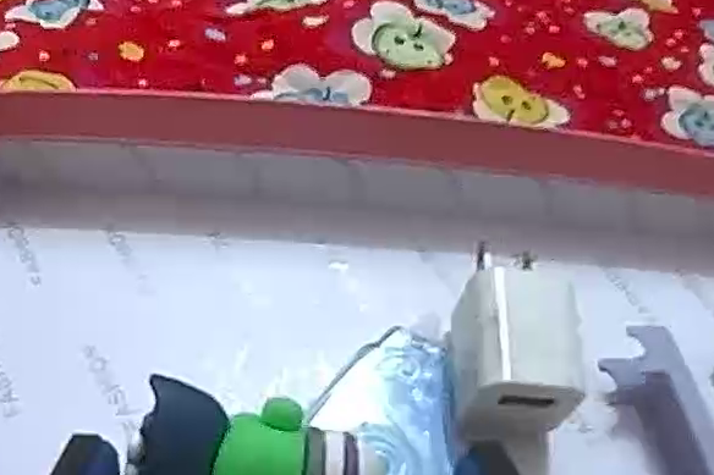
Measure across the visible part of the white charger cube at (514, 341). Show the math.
Real span ≈ 3.8 cm
Edges: (508, 264), (523, 434)
Apparent span = √((523 - 508)² + (434 - 264)²) = 171 px
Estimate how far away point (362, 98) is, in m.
0.237
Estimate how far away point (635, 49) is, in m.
0.293
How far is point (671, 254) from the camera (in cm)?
19.9
